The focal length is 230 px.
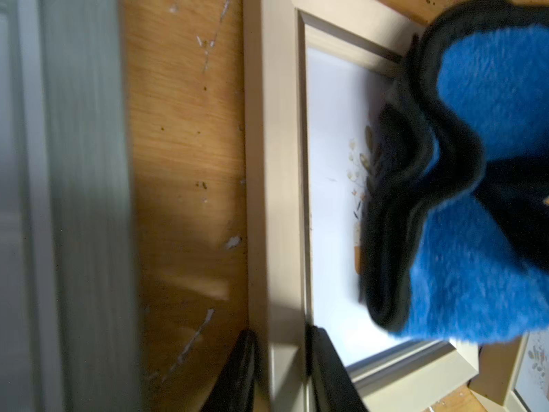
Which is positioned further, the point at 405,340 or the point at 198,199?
the point at 405,340

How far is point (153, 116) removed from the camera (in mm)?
86

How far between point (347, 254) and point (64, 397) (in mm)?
109

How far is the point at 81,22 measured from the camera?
6.5 cm

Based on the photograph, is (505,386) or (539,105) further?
(505,386)

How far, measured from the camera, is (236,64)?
10.0cm

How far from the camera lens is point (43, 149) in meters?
0.06

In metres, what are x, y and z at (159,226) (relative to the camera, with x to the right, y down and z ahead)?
(-0.043, 0.007, 0.085)

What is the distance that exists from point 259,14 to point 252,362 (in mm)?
119

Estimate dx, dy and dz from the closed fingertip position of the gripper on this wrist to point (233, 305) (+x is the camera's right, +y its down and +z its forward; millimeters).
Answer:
(-17, -12, 1)

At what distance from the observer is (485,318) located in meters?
0.10

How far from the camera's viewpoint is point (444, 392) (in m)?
0.14

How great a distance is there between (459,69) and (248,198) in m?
0.10

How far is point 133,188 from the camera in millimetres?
82

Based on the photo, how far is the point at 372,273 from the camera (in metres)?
0.11

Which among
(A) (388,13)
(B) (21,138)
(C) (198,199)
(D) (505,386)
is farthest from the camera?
(D) (505,386)

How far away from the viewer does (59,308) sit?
6.2 centimetres

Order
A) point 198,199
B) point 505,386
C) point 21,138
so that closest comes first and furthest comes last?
point 21,138
point 198,199
point 505,386

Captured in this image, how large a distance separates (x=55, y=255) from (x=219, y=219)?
0.163ft

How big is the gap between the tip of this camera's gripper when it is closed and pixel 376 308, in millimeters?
48

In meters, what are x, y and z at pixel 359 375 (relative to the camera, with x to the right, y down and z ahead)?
(0.042, 0.078, 0.114)

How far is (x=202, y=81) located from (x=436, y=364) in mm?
185

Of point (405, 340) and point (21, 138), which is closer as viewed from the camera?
point (21, 138)

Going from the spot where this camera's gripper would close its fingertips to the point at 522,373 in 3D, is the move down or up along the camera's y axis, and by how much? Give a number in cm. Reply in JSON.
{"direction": "down", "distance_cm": 6.8}

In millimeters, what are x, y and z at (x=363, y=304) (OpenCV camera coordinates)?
(45, 47, 117)

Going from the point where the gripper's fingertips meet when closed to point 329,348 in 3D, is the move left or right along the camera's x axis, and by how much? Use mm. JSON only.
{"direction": "right", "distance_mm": 18}

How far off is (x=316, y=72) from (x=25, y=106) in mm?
104
